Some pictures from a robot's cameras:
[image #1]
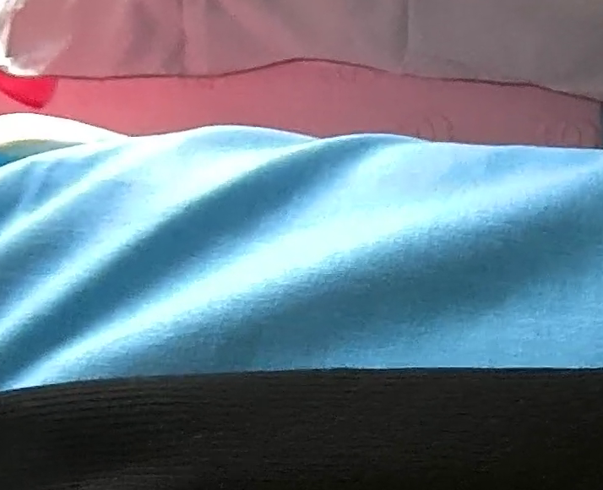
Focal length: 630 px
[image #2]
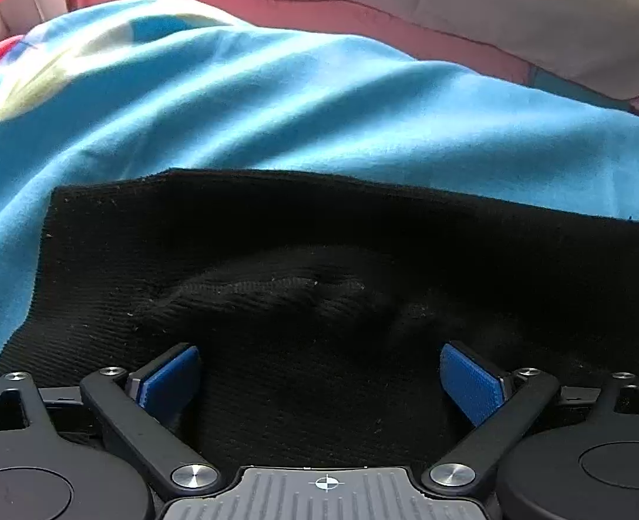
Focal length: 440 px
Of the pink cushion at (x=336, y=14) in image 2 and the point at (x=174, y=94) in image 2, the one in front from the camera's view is the point at (x=174, y=94) in image 2.
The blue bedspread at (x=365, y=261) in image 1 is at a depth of 7.7 inches.
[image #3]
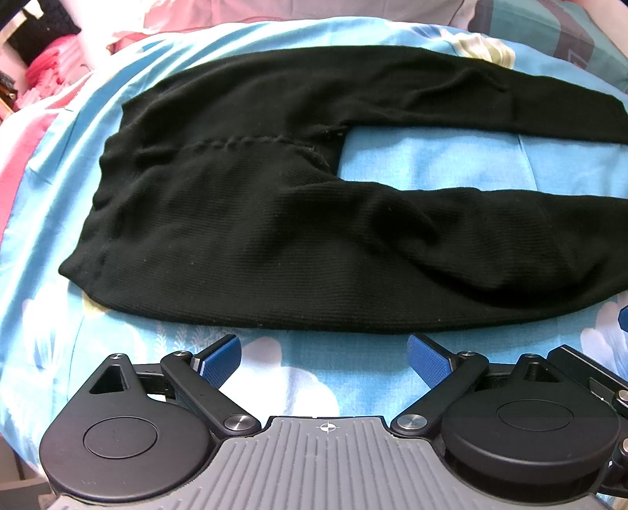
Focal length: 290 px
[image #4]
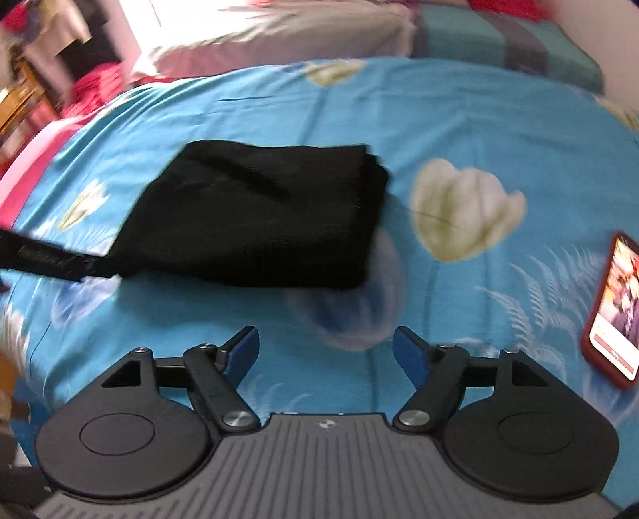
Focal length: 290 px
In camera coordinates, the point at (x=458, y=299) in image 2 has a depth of 6.7 inches.
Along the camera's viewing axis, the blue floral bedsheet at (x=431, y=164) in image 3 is 9.8 inches out.
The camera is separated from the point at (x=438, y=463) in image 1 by 5.6 inches.
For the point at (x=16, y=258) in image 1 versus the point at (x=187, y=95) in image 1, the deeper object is the point at (x=187, y=95) in image 1.
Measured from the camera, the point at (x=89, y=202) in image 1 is 9.8 inches away.
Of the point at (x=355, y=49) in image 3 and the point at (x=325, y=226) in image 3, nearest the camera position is the point at (x=325, y=226) in image 3.
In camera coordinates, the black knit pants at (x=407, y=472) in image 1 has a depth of 5.6 inches.
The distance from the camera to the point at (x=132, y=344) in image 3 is 7.9 inches.
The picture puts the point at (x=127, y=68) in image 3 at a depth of 11.7 inches.
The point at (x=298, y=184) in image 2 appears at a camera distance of 7.1 inches.
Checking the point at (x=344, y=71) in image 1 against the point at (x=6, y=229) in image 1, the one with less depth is the point at (x=6, y=229) in image 1.
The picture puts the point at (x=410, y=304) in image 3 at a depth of 7.7 inches.
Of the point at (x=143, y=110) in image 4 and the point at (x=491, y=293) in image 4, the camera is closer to the point at (x=491, y=293) in image 4.
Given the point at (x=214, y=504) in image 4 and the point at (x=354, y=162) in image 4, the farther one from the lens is the point at (x=354, y=162) in image 4.
